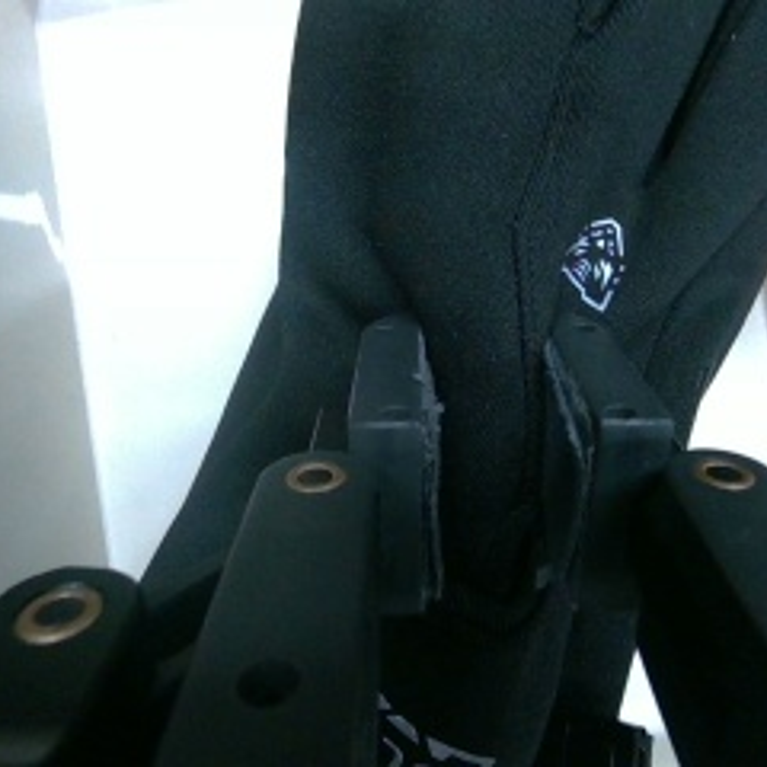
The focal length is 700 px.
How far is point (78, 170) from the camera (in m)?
0.17
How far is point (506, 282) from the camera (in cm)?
10.1
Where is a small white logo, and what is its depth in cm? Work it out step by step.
Location: (592, 263)
Edges: (581, 291), (615, 223)
Span in pixels = sqrt((615 - 581)^2 + (291 - 223)^2) = 76 px
Physical span: about 1.2 cm
Distance from the camera = focal length * physical span / span in pixels = 700 * 1.2 / 76 = 11.1 cm
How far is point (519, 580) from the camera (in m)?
0.10
